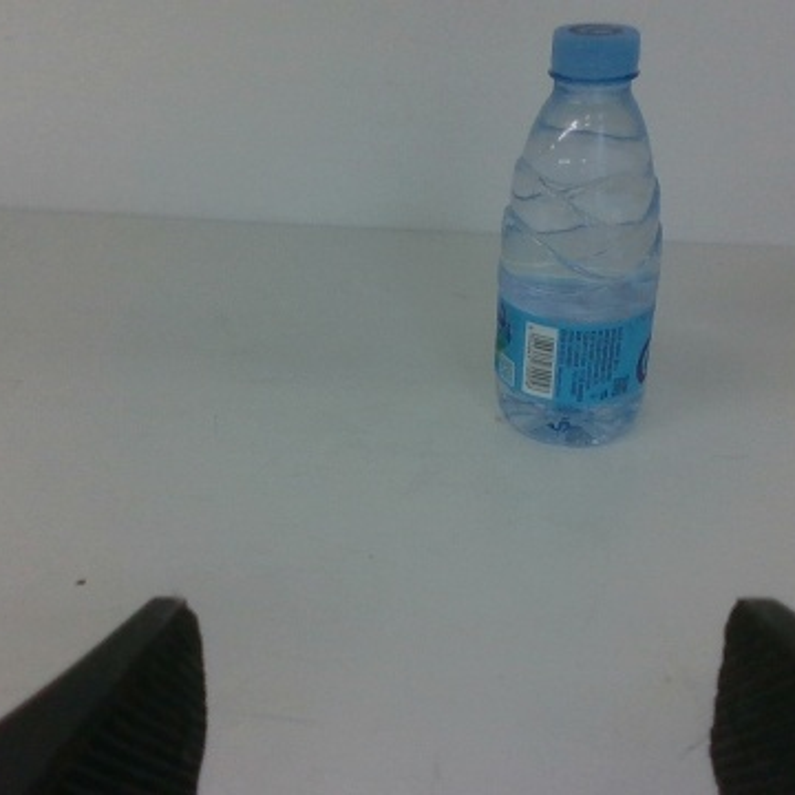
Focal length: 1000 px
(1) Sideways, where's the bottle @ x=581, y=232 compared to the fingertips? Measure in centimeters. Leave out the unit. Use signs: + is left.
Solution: -5.6
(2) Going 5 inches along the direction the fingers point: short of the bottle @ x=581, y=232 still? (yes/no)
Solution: Yes.
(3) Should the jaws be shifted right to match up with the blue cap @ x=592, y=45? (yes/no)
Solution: Yes.
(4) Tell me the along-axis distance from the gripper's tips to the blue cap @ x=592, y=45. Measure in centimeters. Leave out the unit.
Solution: 26.8
